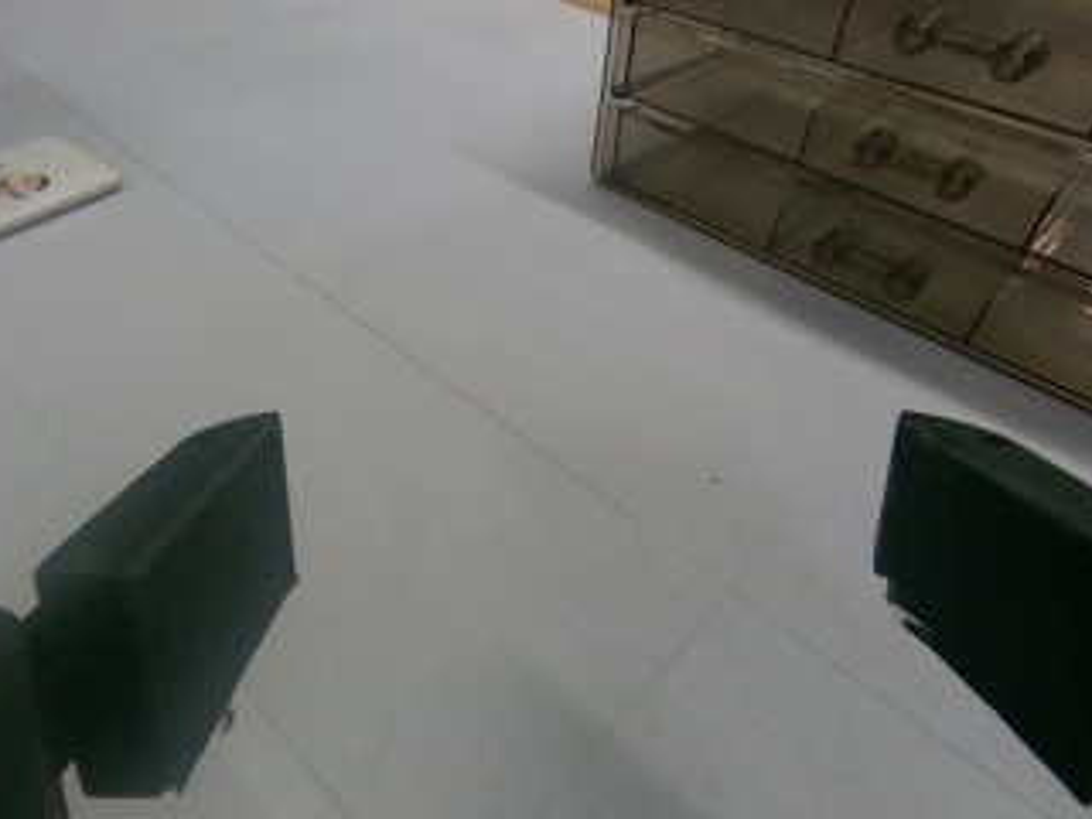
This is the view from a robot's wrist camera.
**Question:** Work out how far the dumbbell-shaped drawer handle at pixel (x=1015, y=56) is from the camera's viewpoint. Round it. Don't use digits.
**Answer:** Nineteen centimetres

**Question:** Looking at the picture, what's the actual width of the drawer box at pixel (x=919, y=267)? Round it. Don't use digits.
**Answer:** Three centimetres

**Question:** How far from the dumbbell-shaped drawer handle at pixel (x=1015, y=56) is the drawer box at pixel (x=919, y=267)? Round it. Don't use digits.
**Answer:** Six centimetres

